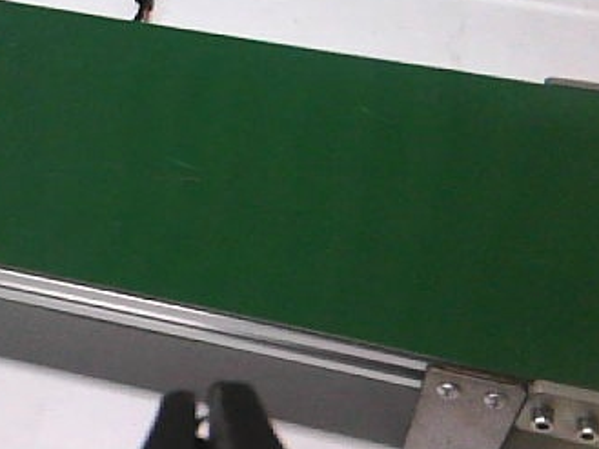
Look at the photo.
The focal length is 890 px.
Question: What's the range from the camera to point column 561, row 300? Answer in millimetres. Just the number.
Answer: 333

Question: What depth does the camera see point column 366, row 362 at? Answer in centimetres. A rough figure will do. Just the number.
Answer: 32

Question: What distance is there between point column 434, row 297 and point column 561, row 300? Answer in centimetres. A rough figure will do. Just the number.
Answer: 4

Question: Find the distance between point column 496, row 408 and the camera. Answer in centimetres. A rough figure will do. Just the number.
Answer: 32

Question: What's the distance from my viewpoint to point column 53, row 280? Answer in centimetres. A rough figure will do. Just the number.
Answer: 33

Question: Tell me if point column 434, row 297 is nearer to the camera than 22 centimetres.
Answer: nope

